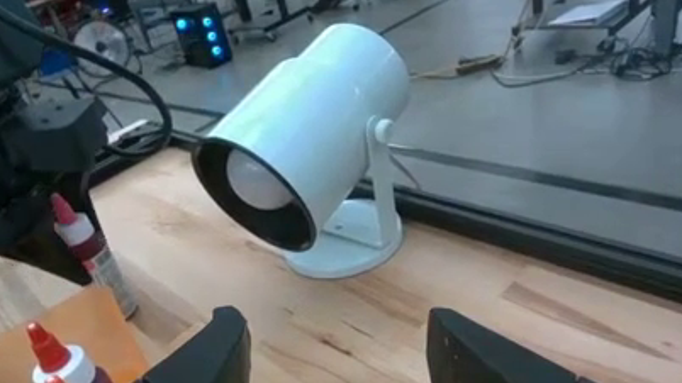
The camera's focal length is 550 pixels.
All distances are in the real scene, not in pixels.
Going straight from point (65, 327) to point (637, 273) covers 38.1 centimetres.
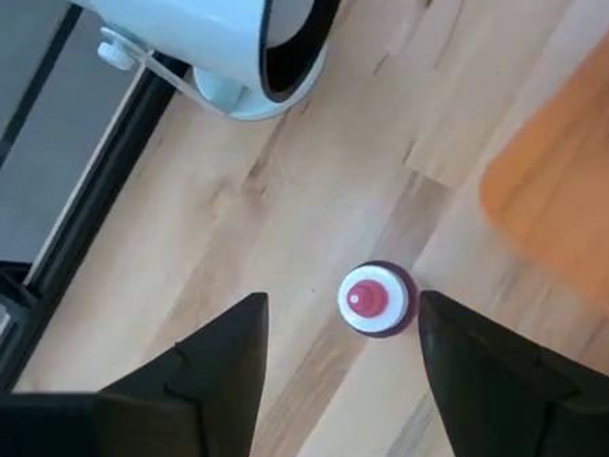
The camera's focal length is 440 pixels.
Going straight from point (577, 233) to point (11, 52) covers 208.7 centimetres.
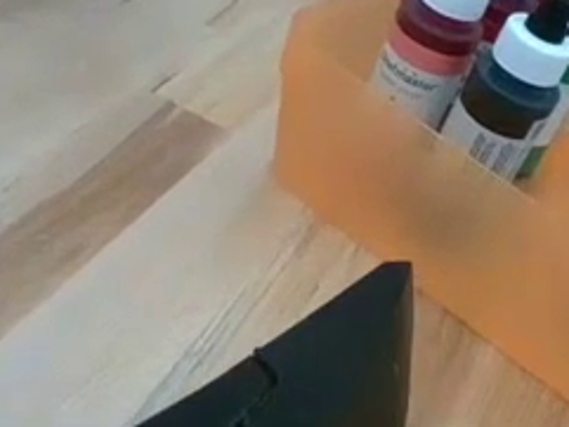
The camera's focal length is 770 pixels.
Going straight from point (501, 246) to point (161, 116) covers 15.8 centimetres.
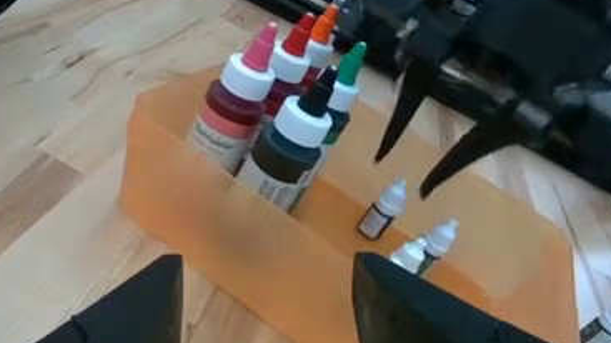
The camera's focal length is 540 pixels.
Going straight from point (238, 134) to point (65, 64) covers 19.3 centimetres.
